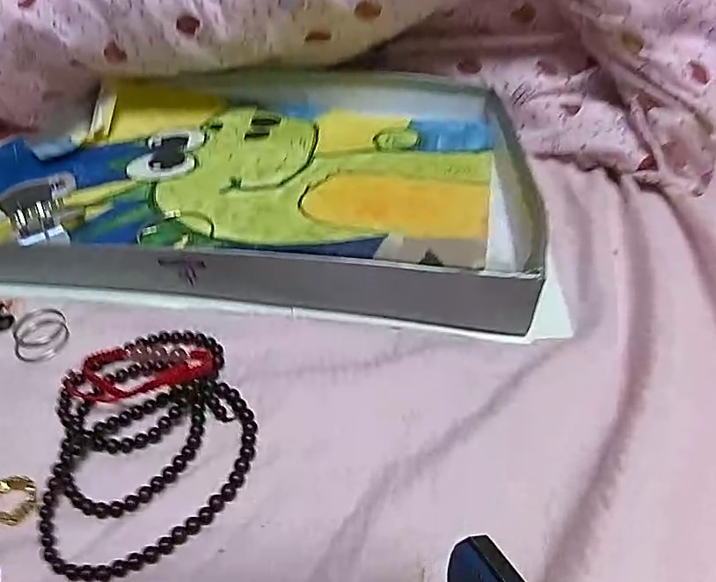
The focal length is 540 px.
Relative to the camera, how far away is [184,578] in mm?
147

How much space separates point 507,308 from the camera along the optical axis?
23.7 centimetres

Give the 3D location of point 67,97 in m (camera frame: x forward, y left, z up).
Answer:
(0.418, 0.247, 0.187)

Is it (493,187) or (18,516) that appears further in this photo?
(493,187)

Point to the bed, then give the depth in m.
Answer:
[627,440], 0.191 m

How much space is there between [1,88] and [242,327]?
0.34 metres

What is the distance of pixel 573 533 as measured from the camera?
16.3cm

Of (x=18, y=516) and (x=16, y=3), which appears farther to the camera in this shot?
(x=16, y=3)

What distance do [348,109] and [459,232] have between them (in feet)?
0.59

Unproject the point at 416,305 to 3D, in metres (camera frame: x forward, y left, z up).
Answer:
(0.242, -0.026, -0.006)

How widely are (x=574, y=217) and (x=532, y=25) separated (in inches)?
7.85

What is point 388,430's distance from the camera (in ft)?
0.66

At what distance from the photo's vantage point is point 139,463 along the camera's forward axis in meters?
0.18

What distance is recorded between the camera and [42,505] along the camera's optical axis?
0.16 m

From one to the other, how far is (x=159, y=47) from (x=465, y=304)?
0.999 ft

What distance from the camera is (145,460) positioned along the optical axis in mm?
182

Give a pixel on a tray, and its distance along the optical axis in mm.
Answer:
(232,288), 249 mm

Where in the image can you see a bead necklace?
[153, 450]

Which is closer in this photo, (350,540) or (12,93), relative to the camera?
(350,540)

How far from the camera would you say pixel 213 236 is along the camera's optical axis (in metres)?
0.30
